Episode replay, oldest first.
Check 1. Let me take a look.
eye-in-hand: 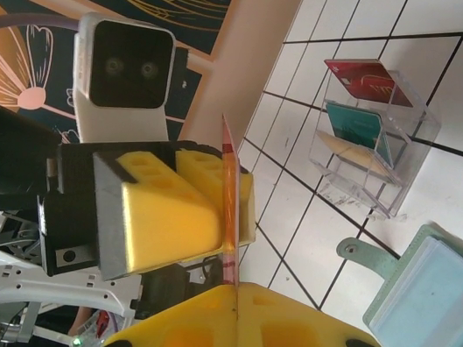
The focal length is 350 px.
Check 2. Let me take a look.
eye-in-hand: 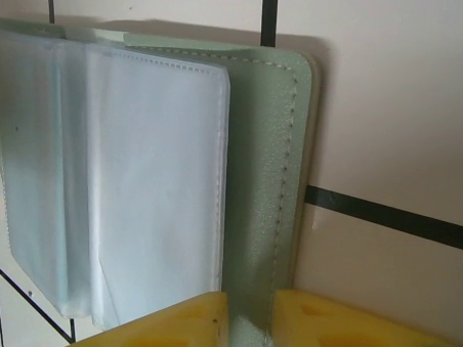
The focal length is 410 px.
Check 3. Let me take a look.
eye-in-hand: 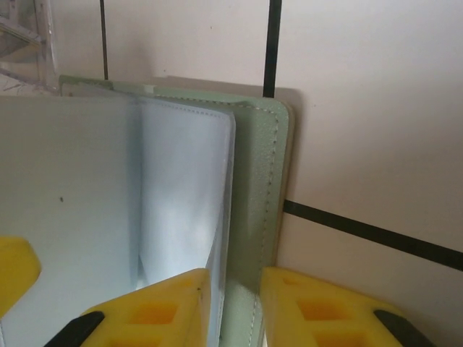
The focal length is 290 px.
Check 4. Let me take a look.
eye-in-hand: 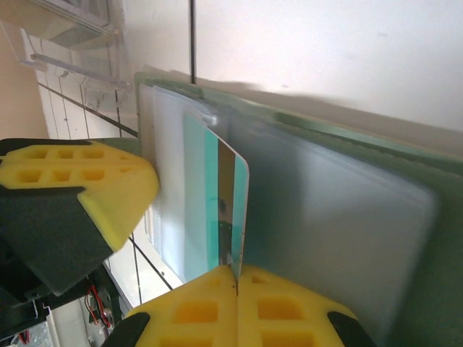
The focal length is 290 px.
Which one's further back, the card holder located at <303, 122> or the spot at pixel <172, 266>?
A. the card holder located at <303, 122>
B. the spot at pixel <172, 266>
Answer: B
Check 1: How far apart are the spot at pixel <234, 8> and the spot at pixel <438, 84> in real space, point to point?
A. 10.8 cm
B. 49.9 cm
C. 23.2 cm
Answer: B
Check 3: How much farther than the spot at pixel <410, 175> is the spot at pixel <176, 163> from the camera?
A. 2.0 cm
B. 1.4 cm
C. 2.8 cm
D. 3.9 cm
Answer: D
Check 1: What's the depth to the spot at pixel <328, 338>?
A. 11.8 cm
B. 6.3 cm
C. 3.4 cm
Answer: B
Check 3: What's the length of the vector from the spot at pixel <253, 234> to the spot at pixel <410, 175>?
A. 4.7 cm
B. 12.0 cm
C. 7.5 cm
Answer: A
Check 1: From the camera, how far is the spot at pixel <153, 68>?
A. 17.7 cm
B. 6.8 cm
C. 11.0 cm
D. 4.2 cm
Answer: A
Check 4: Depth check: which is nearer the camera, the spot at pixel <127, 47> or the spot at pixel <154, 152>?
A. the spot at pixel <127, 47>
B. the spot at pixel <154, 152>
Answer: B
